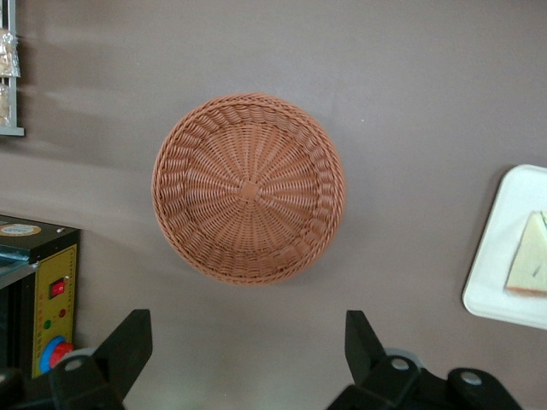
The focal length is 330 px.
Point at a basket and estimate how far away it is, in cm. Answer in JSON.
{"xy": [249, 184], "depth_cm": 54.0}
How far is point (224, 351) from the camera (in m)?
0.61
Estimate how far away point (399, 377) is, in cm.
9.8
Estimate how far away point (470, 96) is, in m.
0.52
